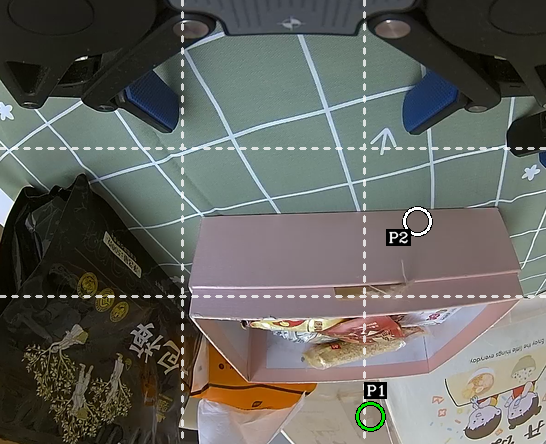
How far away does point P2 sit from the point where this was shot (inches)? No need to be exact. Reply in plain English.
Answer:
Depth: 8 in.
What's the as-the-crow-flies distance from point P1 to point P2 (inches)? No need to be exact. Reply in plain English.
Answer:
Close to 21 in.
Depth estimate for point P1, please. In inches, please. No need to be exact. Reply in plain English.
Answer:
22 in, roughly.
